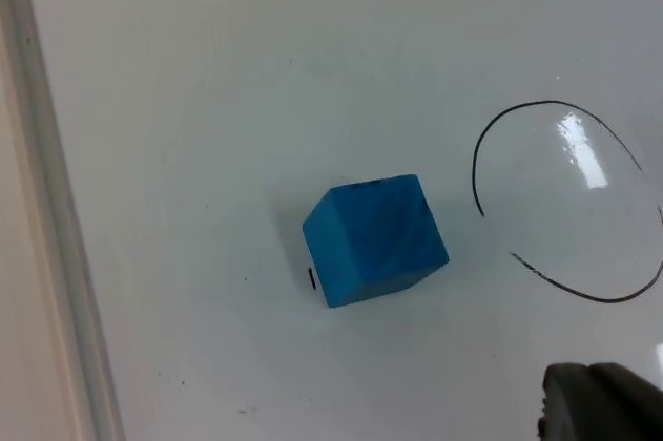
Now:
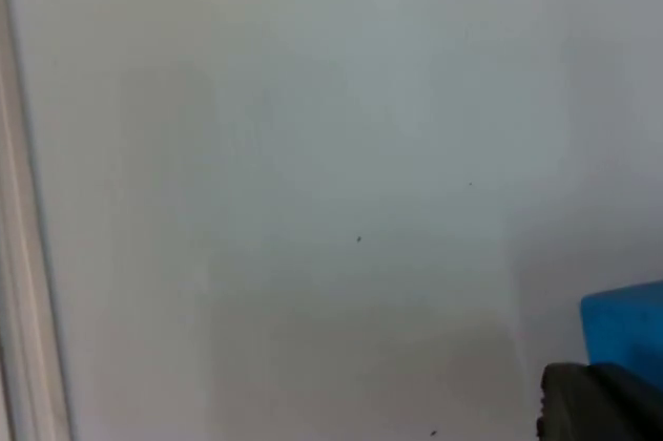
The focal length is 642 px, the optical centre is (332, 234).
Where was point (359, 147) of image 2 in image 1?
[203, 174]
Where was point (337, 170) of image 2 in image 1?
[194, 182]
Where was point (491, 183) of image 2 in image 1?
[260, 185]
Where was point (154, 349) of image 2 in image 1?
[123, 250]
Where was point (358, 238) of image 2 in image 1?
[206, 208]
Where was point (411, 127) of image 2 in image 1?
[224, 166]
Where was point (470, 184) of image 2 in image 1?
[251, 186]
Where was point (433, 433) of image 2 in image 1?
[246, 282]
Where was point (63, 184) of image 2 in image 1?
[81, 191]
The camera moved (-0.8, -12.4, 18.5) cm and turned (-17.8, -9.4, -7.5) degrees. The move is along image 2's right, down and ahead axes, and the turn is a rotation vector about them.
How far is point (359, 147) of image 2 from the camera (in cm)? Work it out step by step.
In image 1: (203, 174)
Lens distortion: small
With the camera's turn undone = (203, 174) rotated by (17.8, 9.4, 7.5) degrees = (327, -48)
Shift in y = -48 - 147 = -195 px
Pixels from centre = -48 - 234 = -282 px
Depth = (focal length · move down - pixels from centre · move ahead) / shift = (642 · (-12.4) - (-282) · 18.5) / (-195) = (-7960.8 - (-5217)) / (-195) = -2743.8 / (-195) = 14.1 cm
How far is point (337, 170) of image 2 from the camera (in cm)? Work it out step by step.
In image 1: (194, 182)
Lens distortion: small
With the camera's turn undone = (194, 182) rotated by (17.8, 9.4, 7.5) degrees = (317, -40)
Shift in y = -40 - 170 = -210 px
Pixels from centre = -40 - 234 = -274 px
Depth = (focal length · move down - pixels from centre · move ahead) / shift = (642 · (-12.4) - (-274) · 18.5) / (-210) = (-7960.8 - (-5069)) / (-210) = -2891.8 / (-210) = 13.8 cm
